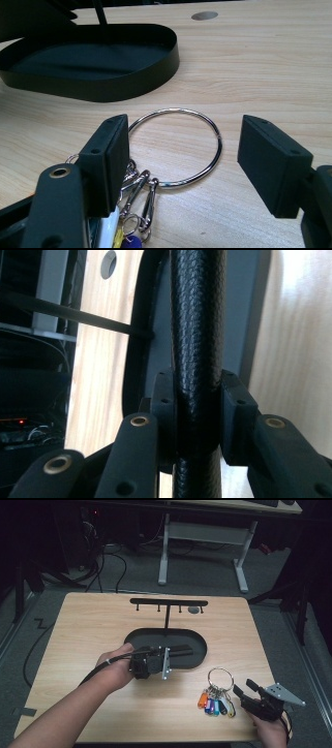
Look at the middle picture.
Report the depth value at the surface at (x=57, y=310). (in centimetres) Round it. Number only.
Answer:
22
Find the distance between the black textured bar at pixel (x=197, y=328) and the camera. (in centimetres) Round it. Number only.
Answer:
8
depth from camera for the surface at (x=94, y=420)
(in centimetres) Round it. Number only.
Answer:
40
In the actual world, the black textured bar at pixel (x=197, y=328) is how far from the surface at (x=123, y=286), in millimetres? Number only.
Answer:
311
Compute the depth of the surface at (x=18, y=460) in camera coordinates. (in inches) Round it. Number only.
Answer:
62
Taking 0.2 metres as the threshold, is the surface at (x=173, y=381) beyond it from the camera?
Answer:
Nope.
